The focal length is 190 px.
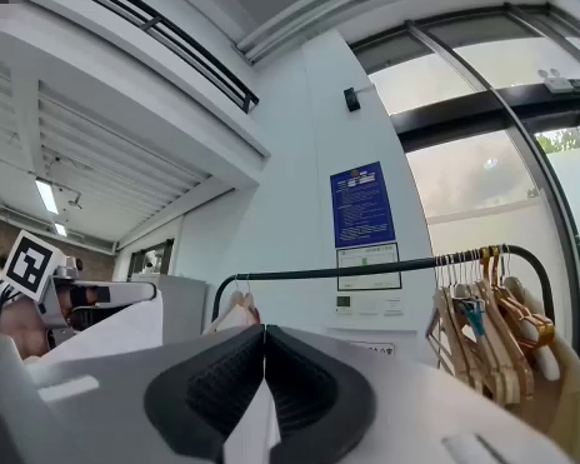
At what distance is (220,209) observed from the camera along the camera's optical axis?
5.599ft

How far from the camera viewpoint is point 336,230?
39.17 inches

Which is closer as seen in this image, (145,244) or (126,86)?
(126,86)

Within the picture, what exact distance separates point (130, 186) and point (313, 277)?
2496 millimetres

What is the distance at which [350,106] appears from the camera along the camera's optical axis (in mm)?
1140

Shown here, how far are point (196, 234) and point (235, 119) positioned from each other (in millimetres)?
1186

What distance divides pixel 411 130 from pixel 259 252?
1.39 m

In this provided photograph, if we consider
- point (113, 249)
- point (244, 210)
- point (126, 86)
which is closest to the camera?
point (126, 86)

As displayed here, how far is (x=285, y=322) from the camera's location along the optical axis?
0.99 m

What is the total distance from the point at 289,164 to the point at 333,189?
0.46 m

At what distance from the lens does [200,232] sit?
1.79 m

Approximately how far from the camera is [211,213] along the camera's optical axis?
1777 millimetres

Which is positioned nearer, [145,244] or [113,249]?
[145,244]

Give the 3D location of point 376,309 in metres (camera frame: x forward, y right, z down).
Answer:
(0.768, 0.387, 0.339)

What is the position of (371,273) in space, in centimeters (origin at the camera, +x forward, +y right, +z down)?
(46.8, 21.3, 10.6)

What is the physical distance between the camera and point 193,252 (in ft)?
5.76

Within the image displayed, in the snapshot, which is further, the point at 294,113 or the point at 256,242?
the point at 294,113

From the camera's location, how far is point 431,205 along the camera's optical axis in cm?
107.7

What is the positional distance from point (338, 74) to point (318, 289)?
1761 millimetres

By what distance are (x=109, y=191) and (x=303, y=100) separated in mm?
2648

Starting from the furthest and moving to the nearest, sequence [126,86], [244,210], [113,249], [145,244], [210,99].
[113,249], [145,244], [244,210], [210,99], [126,86]

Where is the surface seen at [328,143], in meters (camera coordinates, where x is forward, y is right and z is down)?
(1.211, 0.264, -0.600)

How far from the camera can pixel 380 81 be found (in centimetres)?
160.3
